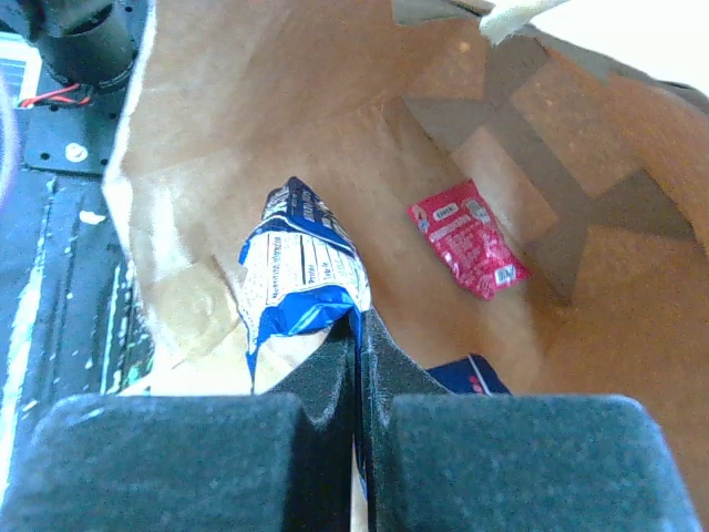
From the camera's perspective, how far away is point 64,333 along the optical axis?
0.987ft

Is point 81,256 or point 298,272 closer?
point 298,272

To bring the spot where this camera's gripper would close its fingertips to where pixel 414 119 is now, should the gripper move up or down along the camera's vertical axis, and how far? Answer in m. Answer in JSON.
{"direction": "up", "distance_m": 0.149}

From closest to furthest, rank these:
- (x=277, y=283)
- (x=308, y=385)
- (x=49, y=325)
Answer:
1. (x=308, y=385)
2. (x=277, y=283)
3. (x=49, y=325)

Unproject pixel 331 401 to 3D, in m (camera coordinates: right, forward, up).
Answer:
(-0.005, 0.072, -0.022)

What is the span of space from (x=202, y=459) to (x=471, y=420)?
0.020 meters

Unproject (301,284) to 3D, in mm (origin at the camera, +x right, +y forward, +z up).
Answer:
(-16, 117, -3)

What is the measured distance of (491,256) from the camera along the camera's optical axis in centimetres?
36.4

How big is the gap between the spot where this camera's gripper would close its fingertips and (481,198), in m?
0.263

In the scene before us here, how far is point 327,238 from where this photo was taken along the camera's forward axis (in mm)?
137

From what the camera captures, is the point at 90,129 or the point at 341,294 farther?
the point at 90,129

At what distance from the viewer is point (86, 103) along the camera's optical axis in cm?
33.7

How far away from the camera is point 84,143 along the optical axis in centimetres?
33.0

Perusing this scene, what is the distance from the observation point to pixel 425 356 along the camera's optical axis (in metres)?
0.323

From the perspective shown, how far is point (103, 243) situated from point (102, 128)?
9.3 cm

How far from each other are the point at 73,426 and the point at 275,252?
9.6cm

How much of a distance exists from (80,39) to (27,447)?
0.274 metres

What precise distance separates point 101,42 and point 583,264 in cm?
40.3

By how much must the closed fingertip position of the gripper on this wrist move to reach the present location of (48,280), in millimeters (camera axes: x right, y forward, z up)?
(-222, 156, 9)

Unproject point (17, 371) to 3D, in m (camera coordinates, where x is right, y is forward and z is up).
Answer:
(-0.231, 0.288, -0.067)

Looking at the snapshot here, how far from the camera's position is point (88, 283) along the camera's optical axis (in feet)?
1.024

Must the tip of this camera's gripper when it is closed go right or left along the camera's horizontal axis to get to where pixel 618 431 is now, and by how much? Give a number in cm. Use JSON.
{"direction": "right", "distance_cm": 2.0}

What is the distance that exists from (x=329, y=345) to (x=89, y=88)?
35.2 cm

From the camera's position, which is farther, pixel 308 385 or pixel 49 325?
pixel 49 325

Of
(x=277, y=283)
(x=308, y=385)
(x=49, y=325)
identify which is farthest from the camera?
(x=49, y=325)

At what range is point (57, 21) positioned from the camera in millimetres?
266

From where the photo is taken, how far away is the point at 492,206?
0.377 meters
